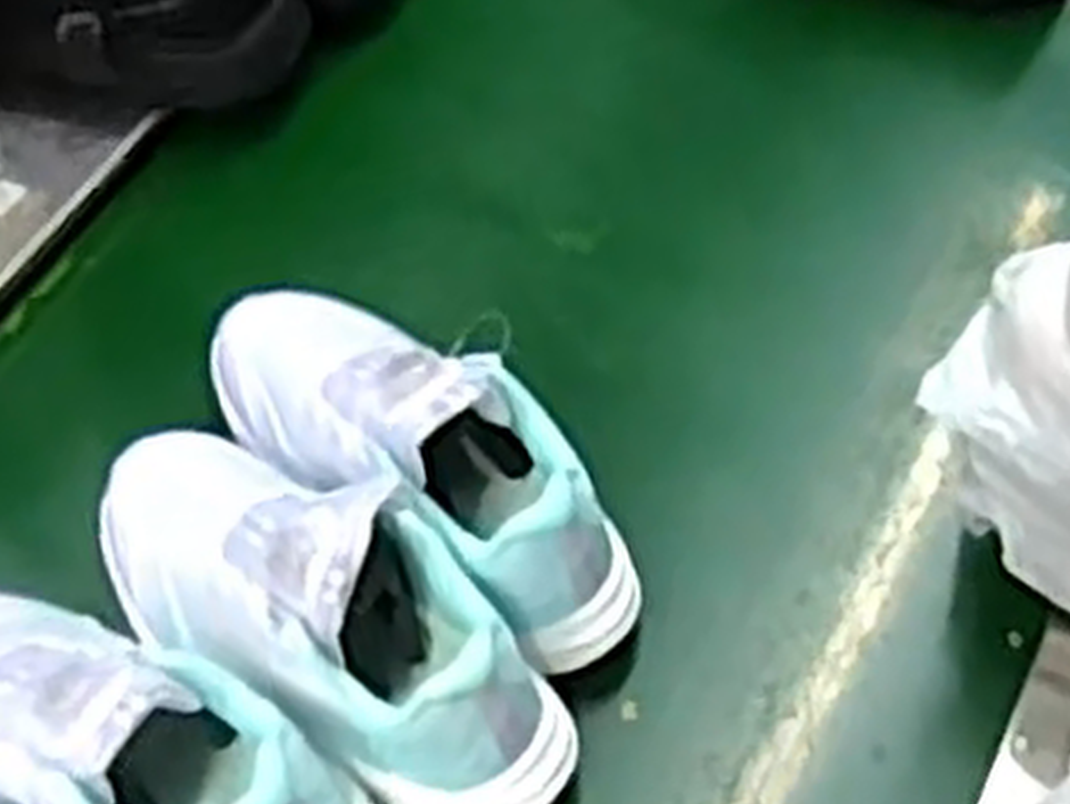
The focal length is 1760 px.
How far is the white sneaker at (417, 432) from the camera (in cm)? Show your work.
Edges: (232, 303), (642, 616)
Actual size parallel to the image plane: about 23.8 cm
Apparent size = sqrt((642 - 232)^2 + (616 - 303)^2) = 516 px
Depth = focal length * actual size / apparent size = 1760 * 23.8 / 516 = 81.2 cm
